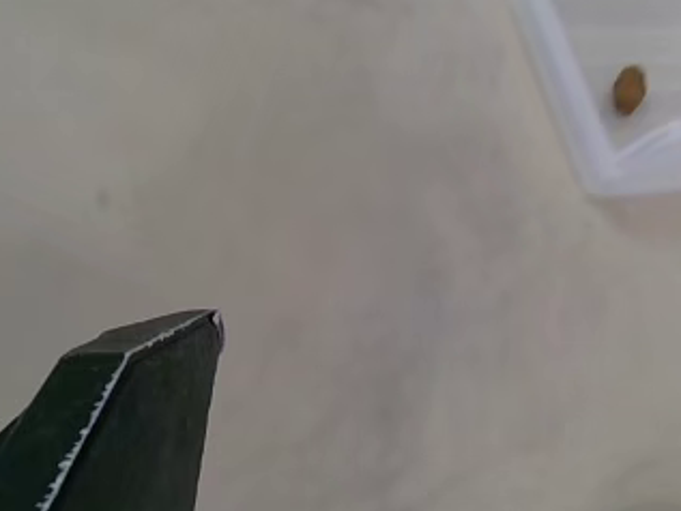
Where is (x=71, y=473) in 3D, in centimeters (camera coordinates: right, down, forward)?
(-2.0, 1.6, 6.5)

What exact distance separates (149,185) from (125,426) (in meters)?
0.181

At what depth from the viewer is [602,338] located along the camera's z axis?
247 millimetres

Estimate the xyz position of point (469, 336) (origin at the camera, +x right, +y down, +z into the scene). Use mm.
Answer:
(37, 23, 240)

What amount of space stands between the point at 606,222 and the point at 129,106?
15.2 centimetres

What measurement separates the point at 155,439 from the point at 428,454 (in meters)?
0.150

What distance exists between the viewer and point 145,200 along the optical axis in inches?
9.65

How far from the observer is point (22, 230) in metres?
0.235

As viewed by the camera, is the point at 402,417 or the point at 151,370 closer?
the point at 151,370

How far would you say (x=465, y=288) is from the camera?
248mm

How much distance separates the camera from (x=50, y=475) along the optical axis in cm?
6.5

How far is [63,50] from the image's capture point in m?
0.265

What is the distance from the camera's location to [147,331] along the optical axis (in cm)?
9.0

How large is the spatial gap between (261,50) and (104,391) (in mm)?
220

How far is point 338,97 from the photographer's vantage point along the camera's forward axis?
10.82 inches

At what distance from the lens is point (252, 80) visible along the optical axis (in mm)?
272

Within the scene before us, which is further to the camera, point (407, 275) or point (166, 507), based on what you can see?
point (407, 275)

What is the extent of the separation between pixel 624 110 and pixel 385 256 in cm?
10.7

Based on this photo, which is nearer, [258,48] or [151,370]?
[151,370]

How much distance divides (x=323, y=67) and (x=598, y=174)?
0.095 meters

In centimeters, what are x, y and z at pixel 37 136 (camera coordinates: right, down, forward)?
(-8.5, -3.4, 25.0)
